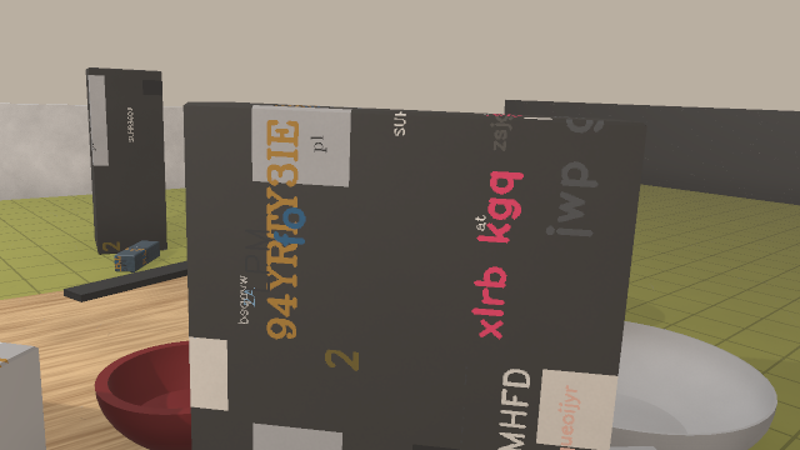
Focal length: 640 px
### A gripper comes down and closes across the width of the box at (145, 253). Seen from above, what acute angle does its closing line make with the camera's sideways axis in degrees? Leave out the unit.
0

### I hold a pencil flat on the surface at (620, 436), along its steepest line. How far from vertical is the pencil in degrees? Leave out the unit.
4

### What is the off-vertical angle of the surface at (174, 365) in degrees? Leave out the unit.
22

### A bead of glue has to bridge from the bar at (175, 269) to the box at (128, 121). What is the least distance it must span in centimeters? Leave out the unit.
6

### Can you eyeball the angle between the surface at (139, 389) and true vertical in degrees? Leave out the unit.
32

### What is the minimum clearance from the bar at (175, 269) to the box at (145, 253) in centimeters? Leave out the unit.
2

